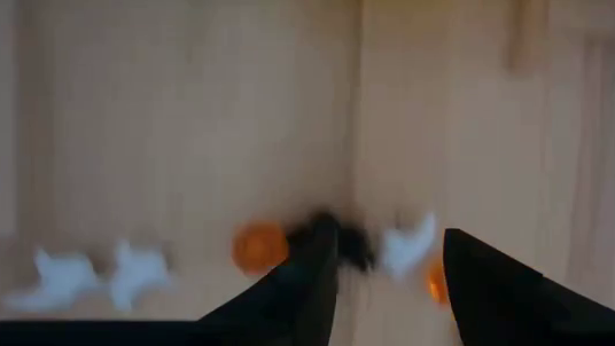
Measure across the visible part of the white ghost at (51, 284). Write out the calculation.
Actual size: about 2.1 cm
Opposite edges: (51, 257), (51, 309)
Size in pixels = 309 - 257 = 52 px
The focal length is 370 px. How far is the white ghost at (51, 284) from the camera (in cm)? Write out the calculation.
Depth = focal length * actual size / size in pixels = 370 * 2.1 / 52 = 14.9 cm
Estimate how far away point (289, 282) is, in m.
0.07
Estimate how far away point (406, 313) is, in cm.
17.7
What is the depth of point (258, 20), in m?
0.16
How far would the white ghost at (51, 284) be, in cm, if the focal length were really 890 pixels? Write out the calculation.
Depth = focal length * actual size / size in pixels = 890 * 2.1 / 52 = 35.9 cm
